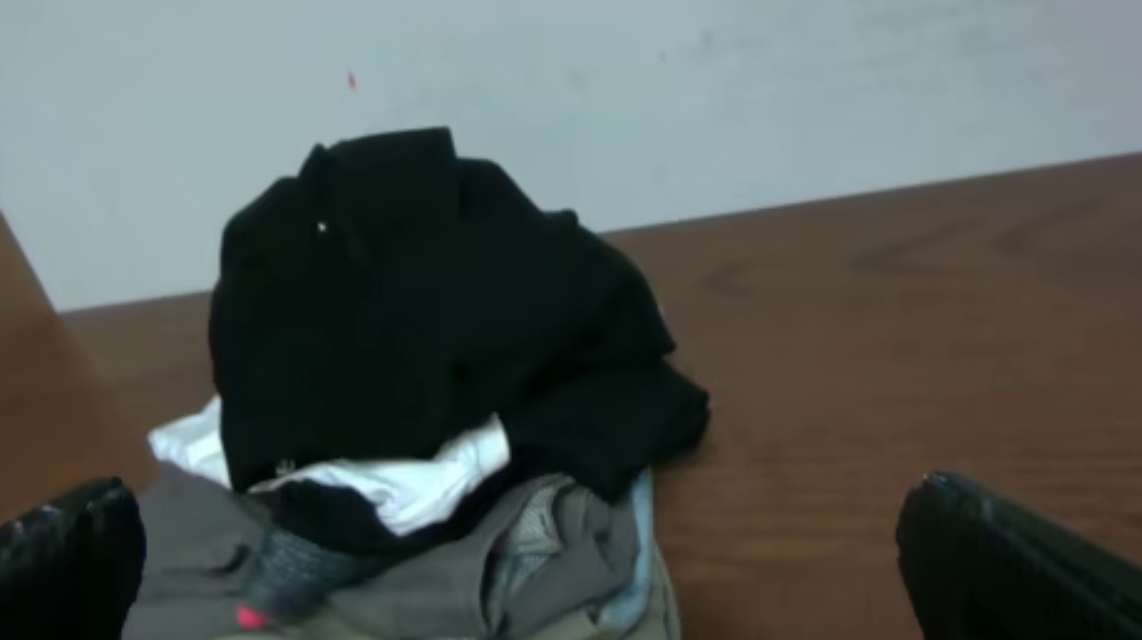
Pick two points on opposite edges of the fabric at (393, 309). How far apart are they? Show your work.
Real size: about 21.9 cm
Edges: (212, 305), (662, 317)
Size in pixels = sqrt((662 - 212)^2 + (317 - 305)^2) = 450 px
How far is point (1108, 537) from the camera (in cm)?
35.2
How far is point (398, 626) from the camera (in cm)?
31.9
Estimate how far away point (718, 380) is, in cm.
49.5
